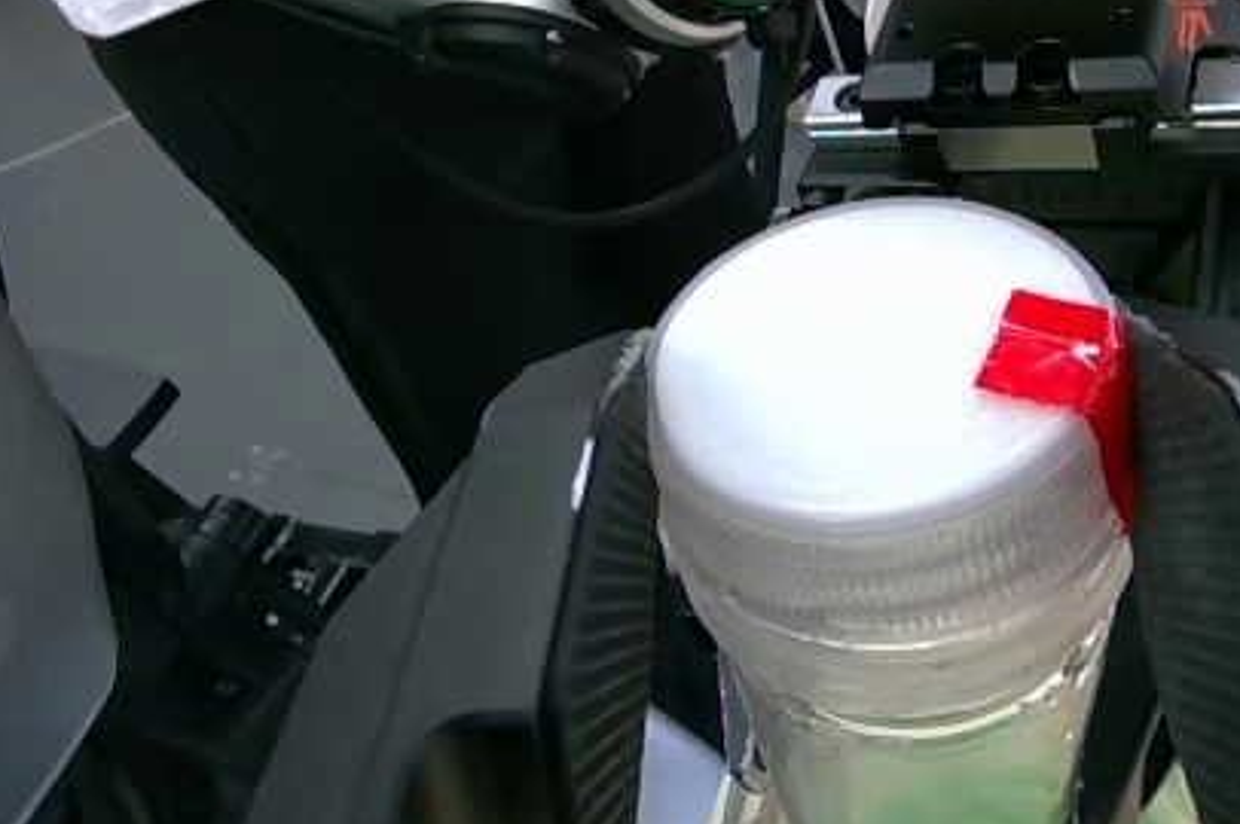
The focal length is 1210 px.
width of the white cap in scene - 0.03m.
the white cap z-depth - 0.08m.
